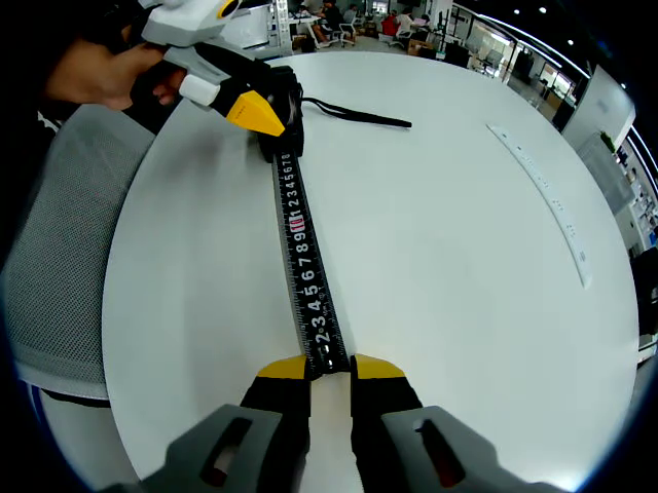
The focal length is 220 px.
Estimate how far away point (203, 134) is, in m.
0.239
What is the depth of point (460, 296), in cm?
14.3
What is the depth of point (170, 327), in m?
0.132
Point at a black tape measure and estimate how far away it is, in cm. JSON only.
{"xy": [316, 320], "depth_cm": 11.6}
